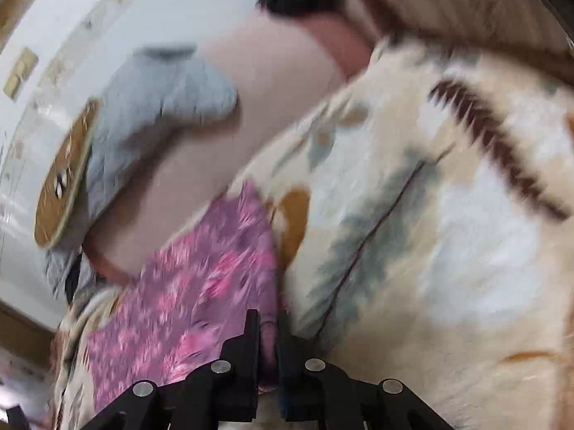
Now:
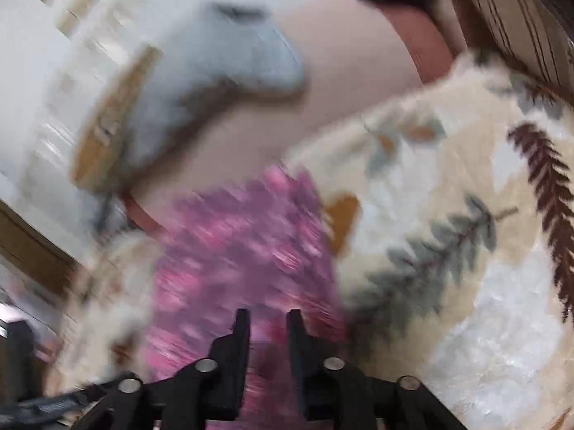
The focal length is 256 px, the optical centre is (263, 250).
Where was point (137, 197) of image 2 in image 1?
[99, 247]
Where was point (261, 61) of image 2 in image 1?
[194, 91]
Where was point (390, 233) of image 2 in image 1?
[342, 206]
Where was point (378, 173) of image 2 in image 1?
[320, 161]
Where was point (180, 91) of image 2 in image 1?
[124, 132]
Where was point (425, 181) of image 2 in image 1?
[363, 154]
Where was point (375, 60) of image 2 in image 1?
[298, 68]
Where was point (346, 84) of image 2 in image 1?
[275, 97]
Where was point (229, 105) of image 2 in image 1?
[172, 140]
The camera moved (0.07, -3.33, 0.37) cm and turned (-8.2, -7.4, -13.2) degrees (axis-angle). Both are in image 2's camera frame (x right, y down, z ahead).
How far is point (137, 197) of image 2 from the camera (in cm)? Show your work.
Same point in image 1: (99, 247)
Lens distortion: too large to triangulate
Depth by eye ≈ 53.3 cm
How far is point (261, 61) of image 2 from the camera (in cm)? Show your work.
Same point in image 1: (194, 91)
Lens distortion: too large to triangulate
Depth by eye ≈ 29.8 cm
